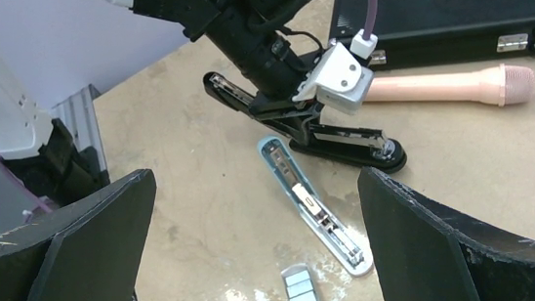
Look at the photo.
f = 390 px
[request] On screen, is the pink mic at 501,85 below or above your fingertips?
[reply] In the picture, the pink mic at 501,85 is above the fingertips.
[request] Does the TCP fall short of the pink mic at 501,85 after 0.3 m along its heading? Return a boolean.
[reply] False
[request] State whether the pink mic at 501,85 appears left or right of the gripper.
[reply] The answer is right.
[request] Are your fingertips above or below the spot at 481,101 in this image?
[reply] The fingertips appear below the spot at 481,101 in the image.
